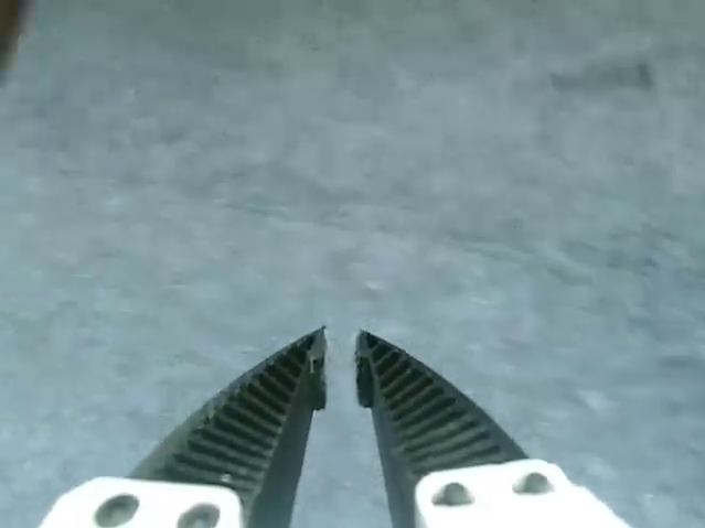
> What distance is pixel x=622, y=409 from the camera at, in cm? Reply in plain English.
It's about 21.8 cm away.
> I'd like the distance from the camera to pixel x=236, y=308. Give it in cm. Reply in plain English.
Depth: 27.8 cm.
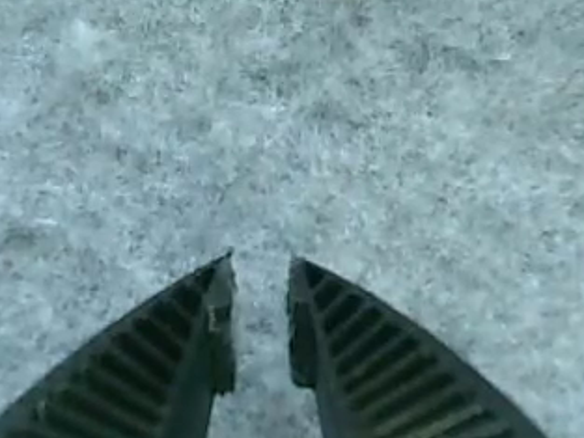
> What distance is pixel x=185, y=269 from the camera at, in cm? Reply in plain English.
It's about 13.6 cm away.
> I'd like the distance from the camera to pixel x=577, y=15. Give it in cm. Reply in plain English.
Depth: 13.1 cm.
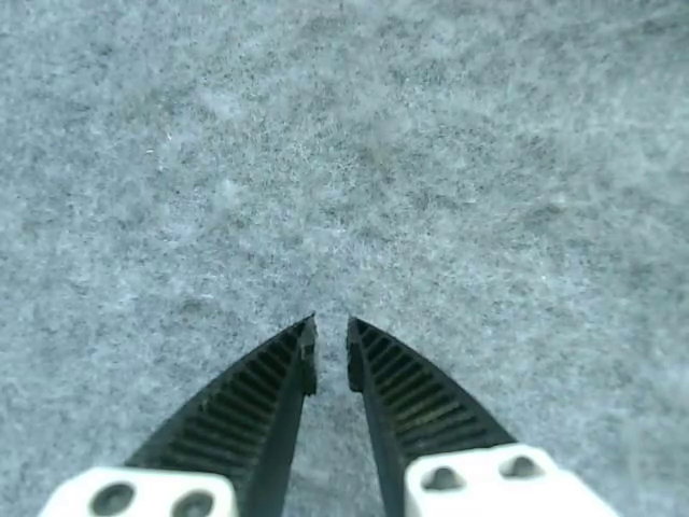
> What distance is pixel x=205, y=438 from the camera at, in cm? Reply in plain English.
It's about 8.4 cm away.
> I'd like the distance from the camera to pixel x=24, y=357. Give it in cm. Reply in plain English.
Depth: 14.3 cm.
